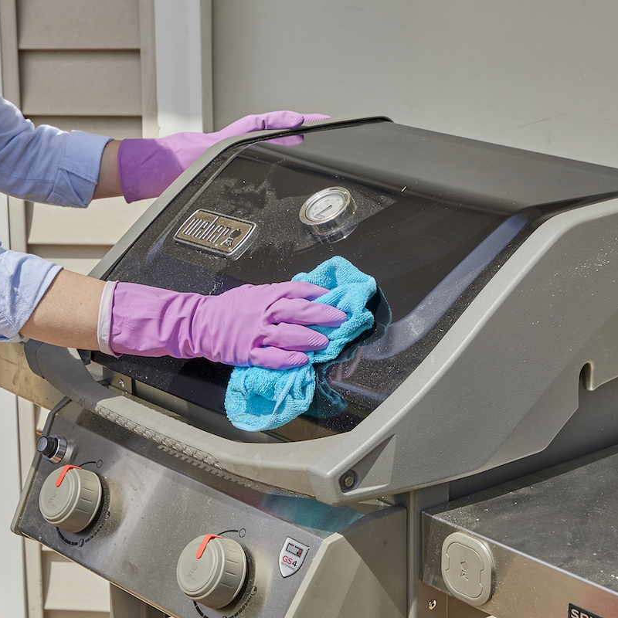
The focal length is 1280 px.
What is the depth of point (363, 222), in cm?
143.6
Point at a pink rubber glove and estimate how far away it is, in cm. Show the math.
Location: (217, 324)
Edges: (100, 321), (340, 324)
Size in pixels = sqrt((340 - 100)^2 + (324 - 321)^2) = 240 px
True size: about 25.2 cm
Distance = focal length * true size / size in pixels = 1280 * 25.2 / 240 = 134.4 cm
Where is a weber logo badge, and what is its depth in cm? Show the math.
Location: (215, 232)
Edges: (178, 230), (250, 235)
Size in pixels = sqrt((250 - 178)^2 + (235 - 230)^2) = 72 px
True size: about 8.7 cm
Distance = focal length * true size / size in pixels = 1280 * 8.7 / 72 = 154.7 cm
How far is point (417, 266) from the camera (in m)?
1.36
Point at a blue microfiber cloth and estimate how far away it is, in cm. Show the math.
Location: (297, 384)
Edges: (243, 428), (364, 274)
Size in pixels = sqrt((364 - 243)^2 + (428 - 274)^2) = 196 px
True size: about 20.2 cm
Distance = focal length * true size / size in pixels = 1280 * 20.2 / 196 = 131.9 cm
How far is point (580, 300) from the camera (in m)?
1.29
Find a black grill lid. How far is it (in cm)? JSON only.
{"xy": [391, 241], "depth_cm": 139.9}
